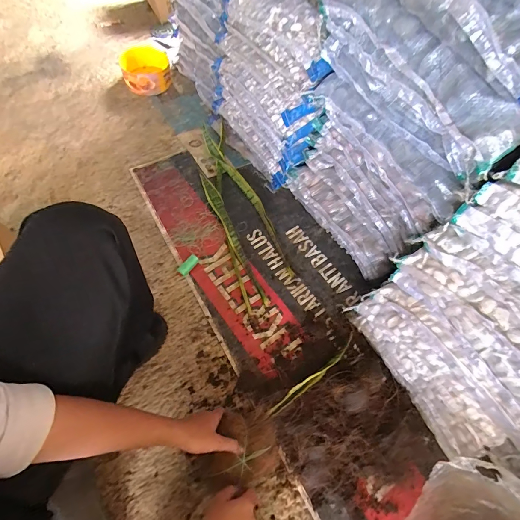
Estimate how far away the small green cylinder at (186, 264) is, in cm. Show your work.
Edge pixels: (196, 256), (179, 274)
Real span ≈ 5.5 cm
Apparent span = √((196 - 179)² + (274 - 256)²) = 25 px
Focal length ≈ 320 px
Depth = focal length × real span / apparent span = 320 × 5.5 / 25 = 70.4 cm
